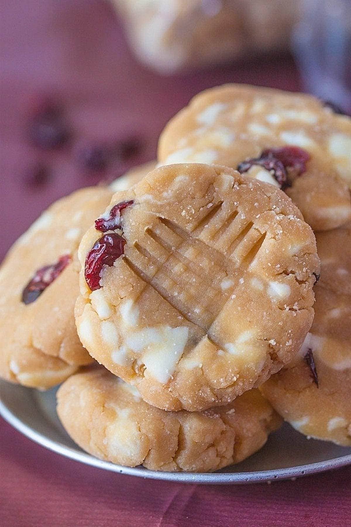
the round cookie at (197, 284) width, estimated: 6.2 cm.
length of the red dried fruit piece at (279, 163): 2.0 cm.
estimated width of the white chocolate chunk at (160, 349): 1.4 cm.
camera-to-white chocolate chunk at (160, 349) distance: 22.7 cm.
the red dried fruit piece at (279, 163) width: 1.1 cm.
